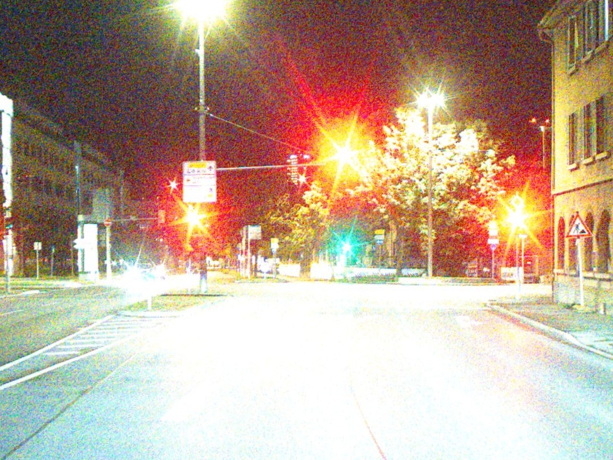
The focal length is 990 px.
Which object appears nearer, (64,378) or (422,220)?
(64,378)

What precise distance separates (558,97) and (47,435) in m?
30.4

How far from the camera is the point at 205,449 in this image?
8306 millimetres

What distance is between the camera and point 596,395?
12337 millimetres

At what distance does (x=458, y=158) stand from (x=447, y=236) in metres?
5.72

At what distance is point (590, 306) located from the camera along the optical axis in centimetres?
3042

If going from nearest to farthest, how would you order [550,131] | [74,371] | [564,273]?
[74,371], [564,273], [550,131]

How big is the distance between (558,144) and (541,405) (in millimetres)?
26295

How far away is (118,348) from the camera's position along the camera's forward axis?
1775 centimetres

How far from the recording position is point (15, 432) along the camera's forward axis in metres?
8.85

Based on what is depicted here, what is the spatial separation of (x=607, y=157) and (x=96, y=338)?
16.9 m

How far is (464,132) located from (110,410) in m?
66.6

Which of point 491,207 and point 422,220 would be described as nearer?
point 422,220

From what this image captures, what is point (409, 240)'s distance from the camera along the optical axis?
79.4 meters

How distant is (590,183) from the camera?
31.3 metres

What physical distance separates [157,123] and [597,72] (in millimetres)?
21107

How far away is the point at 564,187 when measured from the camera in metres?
34.7

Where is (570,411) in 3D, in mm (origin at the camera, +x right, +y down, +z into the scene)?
(2907, 1903, 10863)

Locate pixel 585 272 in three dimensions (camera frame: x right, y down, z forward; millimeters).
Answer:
(8935, 1306, 31741)

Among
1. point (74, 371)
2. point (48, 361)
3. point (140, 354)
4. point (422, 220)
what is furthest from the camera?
point (422, 220)

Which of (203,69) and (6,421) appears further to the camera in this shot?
(203,69)

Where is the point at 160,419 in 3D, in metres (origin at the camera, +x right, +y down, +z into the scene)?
(-1.46, 1.79, 9.75)

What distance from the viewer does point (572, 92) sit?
34.0 metres
